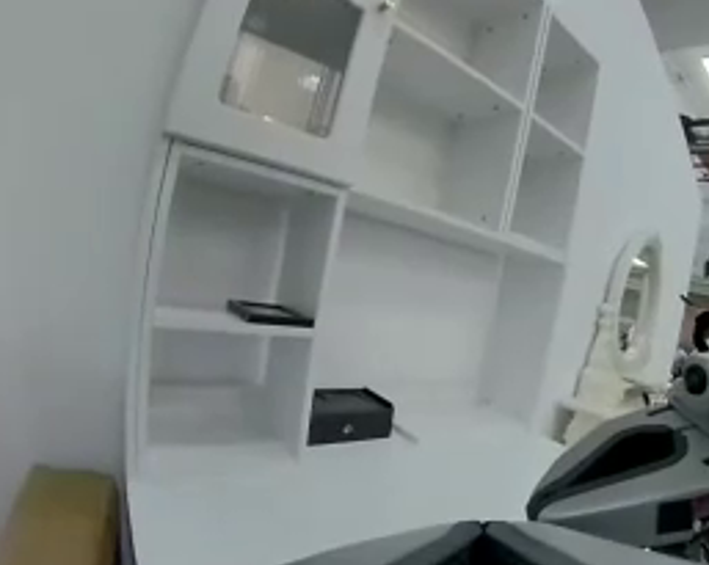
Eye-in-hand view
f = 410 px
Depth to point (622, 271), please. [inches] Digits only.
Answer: 57.5
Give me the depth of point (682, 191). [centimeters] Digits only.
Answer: 174.8
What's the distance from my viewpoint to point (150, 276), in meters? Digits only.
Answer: 0.587
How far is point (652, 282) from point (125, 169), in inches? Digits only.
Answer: 81.1
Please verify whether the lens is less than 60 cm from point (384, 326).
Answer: no
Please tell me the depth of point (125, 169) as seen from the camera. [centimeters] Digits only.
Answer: 76.2
